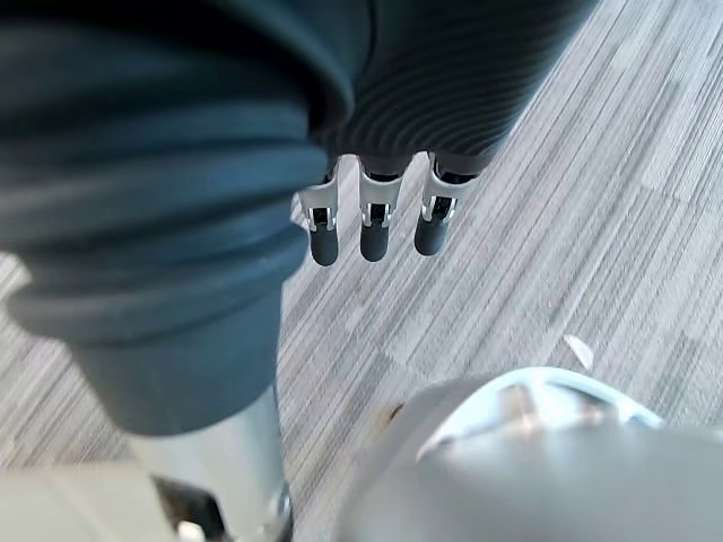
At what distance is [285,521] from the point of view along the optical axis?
0.280ft

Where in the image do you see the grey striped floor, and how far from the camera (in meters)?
(565, 226), 0.561 meters

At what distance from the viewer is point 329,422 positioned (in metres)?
0.534

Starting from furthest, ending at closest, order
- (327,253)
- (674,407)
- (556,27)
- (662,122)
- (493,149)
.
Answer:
(662,122) → (674,407) → (327,253) → (493,149) → (556,27)

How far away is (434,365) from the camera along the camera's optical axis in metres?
0.532

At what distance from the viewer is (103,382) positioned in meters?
0.055

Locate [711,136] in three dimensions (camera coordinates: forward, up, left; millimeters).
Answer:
(553, 249, -594)

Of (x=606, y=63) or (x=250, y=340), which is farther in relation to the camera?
(x=606, y=63)

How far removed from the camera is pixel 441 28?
0.180 feet

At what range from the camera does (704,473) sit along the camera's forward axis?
0.173 meters

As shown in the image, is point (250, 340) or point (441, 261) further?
point (441, 261)

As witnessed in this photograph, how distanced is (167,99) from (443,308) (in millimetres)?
549

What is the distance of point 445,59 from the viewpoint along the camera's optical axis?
0.061 m

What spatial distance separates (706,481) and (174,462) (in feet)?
0.804

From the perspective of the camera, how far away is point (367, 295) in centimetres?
59.9

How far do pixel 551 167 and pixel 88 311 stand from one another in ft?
2.326

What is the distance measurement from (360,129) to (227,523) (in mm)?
93

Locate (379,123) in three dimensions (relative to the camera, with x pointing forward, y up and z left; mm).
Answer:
(78, 37, -6)
